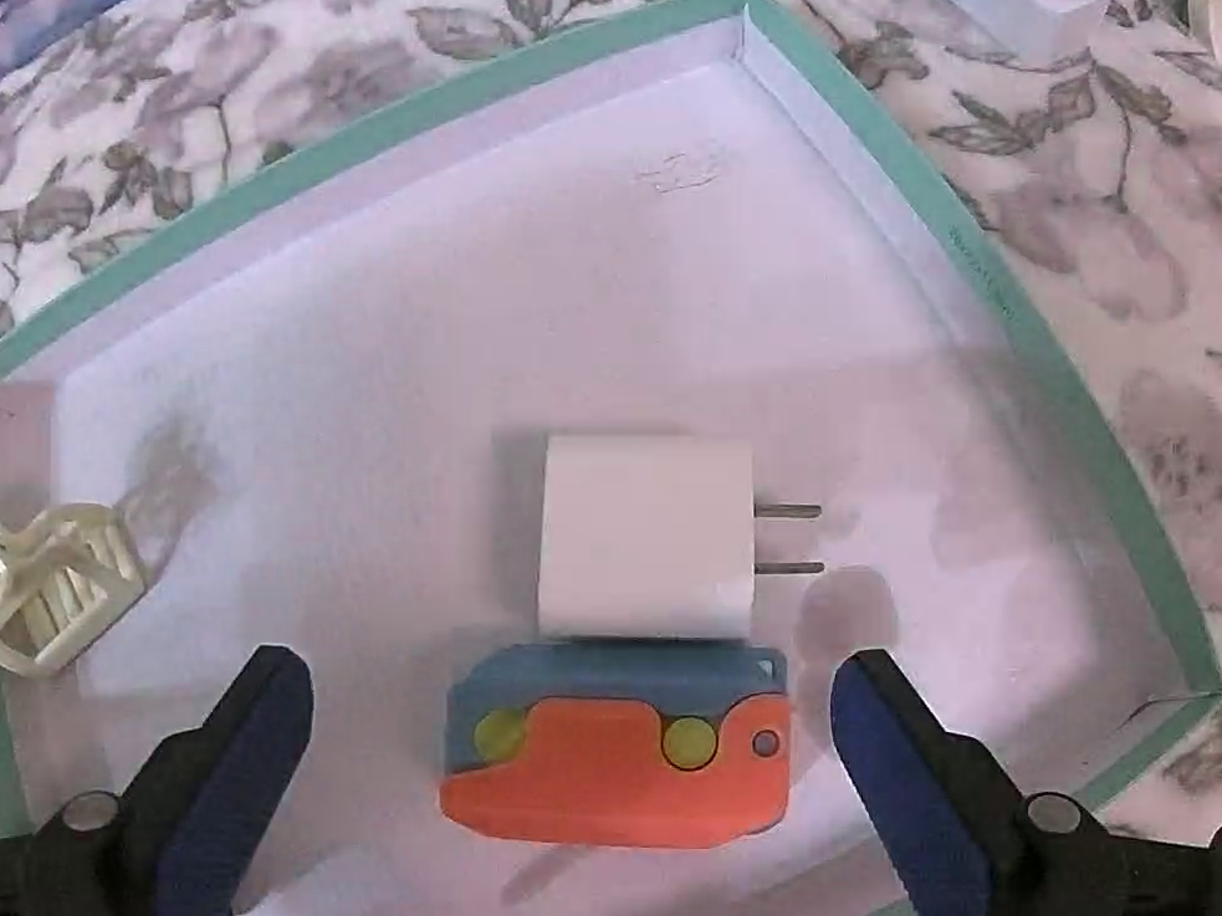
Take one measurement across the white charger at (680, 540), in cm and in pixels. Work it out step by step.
Physical size ≈ 4.0 cm
Edge pixels: (679, 637), (682, 436)
Size in the image = √((682 - 679)² + (637 - 436)²) = 201 px
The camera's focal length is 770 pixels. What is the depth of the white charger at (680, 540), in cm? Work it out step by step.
Depth = focal length × physical size / size in the image = 770 × 4.0 / 201 = 15.3 cm
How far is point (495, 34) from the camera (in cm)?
24.4
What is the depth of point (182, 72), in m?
0.272
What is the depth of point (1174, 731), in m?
0.118
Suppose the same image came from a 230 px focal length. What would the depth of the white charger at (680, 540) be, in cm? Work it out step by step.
Depth = focal length × physical size / size in the image = 230 × 4.0 / 201 = 4.6 cm
